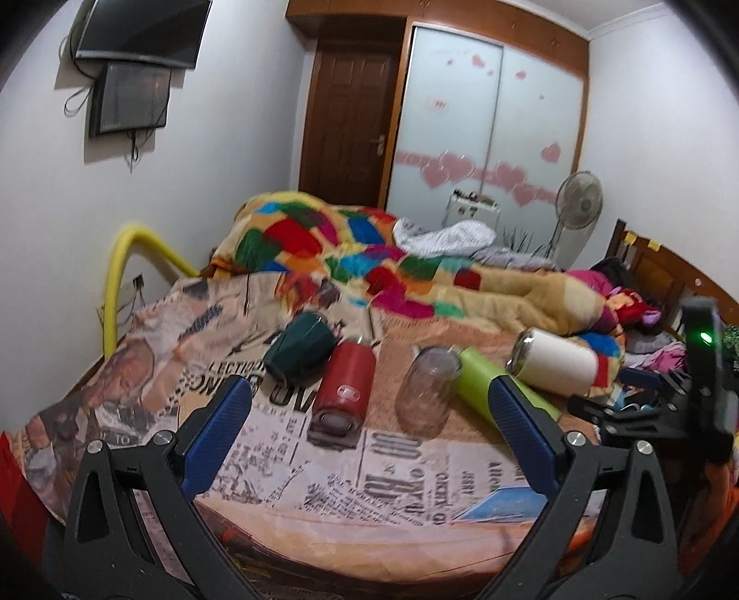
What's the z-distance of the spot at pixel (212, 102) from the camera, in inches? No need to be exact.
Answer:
45 in
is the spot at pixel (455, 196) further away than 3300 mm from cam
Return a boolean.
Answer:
false
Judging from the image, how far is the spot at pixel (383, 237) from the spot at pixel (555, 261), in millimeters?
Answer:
1785 mm
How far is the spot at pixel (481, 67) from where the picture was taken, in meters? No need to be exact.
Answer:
1.48 m
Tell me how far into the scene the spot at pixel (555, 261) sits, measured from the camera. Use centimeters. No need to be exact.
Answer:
202 cm
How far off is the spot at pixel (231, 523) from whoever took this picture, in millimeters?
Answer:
182 mm
